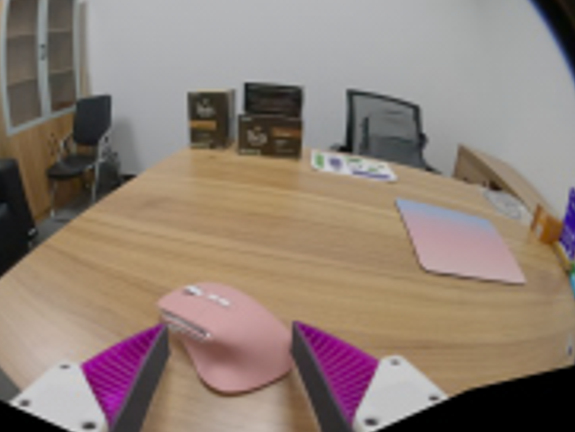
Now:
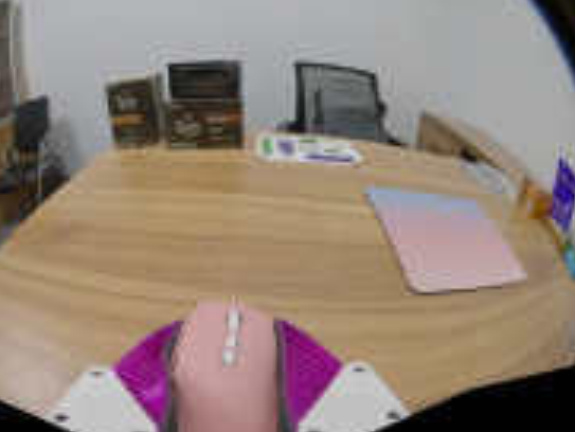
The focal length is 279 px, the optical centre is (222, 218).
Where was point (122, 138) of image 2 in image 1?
[197, 139]
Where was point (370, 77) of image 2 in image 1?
[414, 109]
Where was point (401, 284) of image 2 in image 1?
[414, 264]
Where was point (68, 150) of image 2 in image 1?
[125, 150]
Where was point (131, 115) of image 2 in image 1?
[208, 121]
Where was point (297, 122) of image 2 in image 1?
[346, 144]
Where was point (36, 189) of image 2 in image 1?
[91, 180]
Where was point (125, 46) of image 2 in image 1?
[190, 57]
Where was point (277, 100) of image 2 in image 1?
[329, 124]
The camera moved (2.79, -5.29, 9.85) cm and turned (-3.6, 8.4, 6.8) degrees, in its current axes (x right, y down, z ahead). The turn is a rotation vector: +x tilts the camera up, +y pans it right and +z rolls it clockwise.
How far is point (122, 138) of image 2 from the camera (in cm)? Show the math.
In image 1: (197, 139)
Lens distortion: too large to triangulate
Depth ≈ 54.1 cm
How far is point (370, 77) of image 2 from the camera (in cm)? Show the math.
In image 1: (414, 109)
Lens distortion: too large to triangulate
Depth ≈ 111.1 cm
